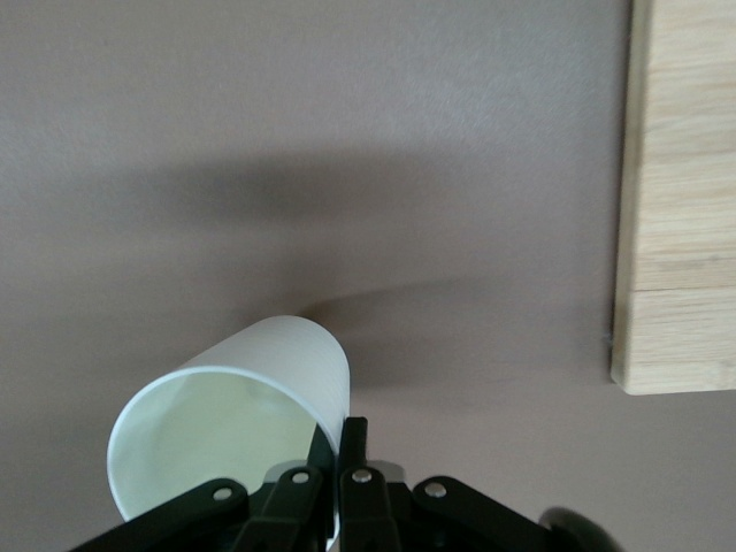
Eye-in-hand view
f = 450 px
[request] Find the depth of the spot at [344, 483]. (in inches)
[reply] Looks like 4.5 in.
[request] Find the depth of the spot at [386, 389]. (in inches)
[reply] Looks like 9.3 in.
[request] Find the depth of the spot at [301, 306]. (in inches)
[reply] Looks like 8.8 in.
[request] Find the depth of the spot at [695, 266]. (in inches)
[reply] Looks like 7.7 in.
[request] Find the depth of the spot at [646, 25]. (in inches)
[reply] Looks like 6.8 in.
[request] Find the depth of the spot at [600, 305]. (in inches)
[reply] Looks like 8.6 in.
